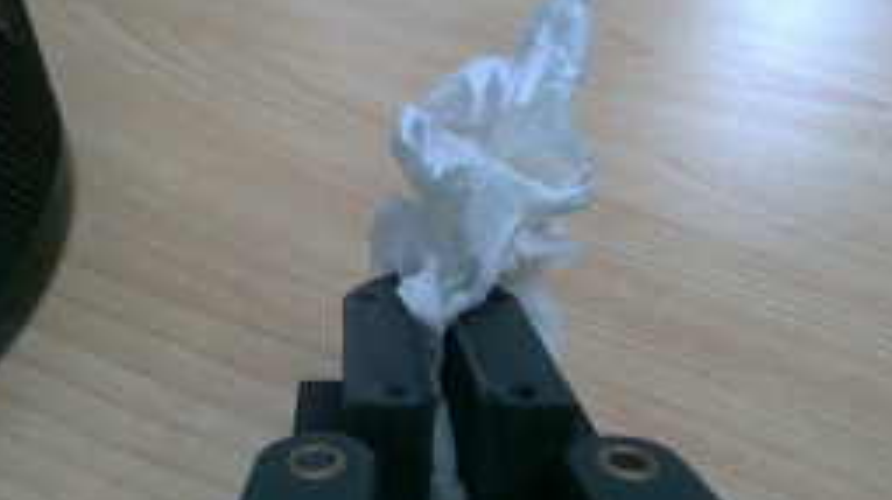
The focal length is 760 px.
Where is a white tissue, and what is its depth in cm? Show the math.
Pixel: (491, 148)
Opposite edges: (396, 130), (591, 170)
Span in pixels = √((591 − 396)² + (170 − 130)²) = 199 px
Real span ≈ 3.0 cm
Depth = focal length × real span ÷ span in pixels = 760 × 3.0 ÷ 199 = 11.5 cm
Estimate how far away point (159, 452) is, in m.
0.166
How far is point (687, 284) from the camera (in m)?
0.190
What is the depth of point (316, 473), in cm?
7.1
